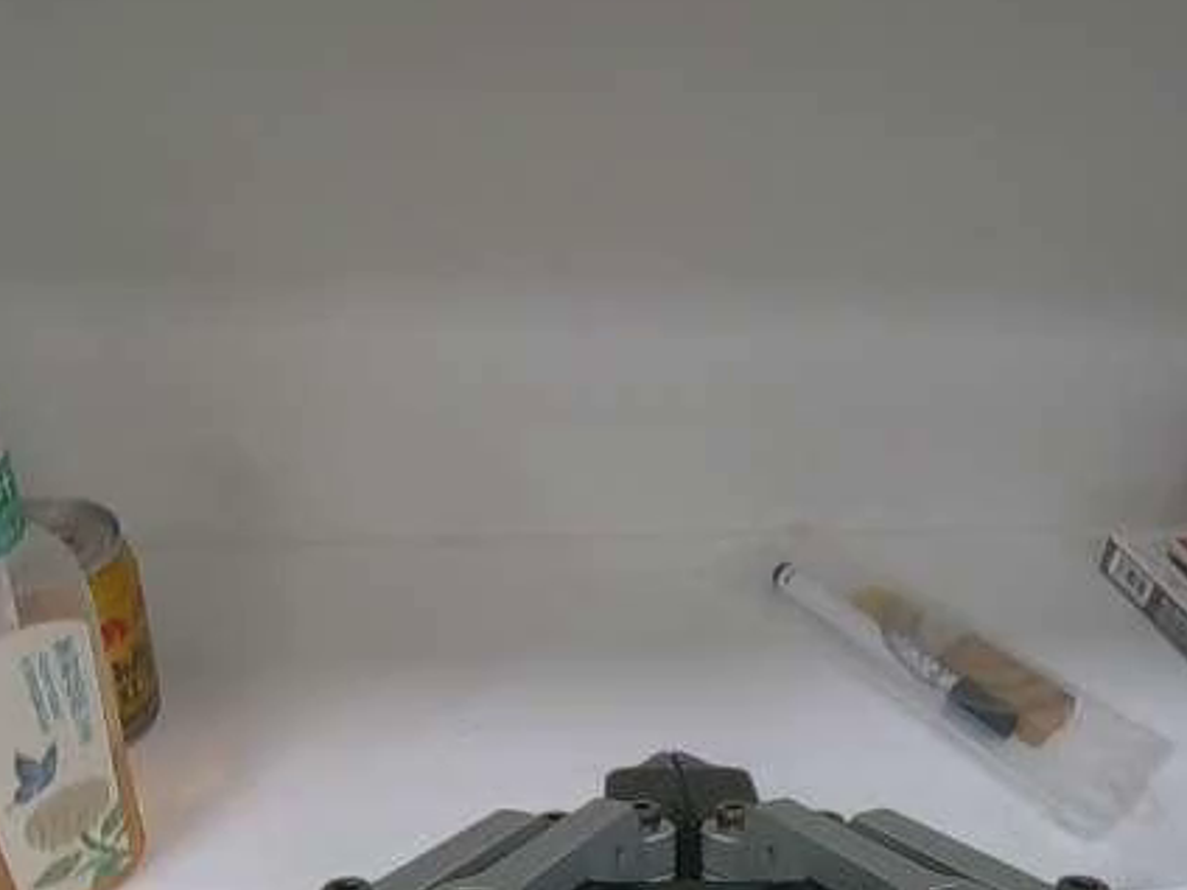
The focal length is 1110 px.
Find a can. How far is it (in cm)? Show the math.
Position in the image: (85, 524)
Endpoints: (64, 500), (158, 710)
Span in the image = √((158 - 64)² + (710 - 500)²) = 230 px
Physical span ≈ 9.4 cm
Depth = focal length × physical span / span in the image = 1110 × 9.4 / 230 = 45.4 cm
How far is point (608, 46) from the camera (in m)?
0.45
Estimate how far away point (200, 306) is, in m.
0.49
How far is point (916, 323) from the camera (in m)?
0.56
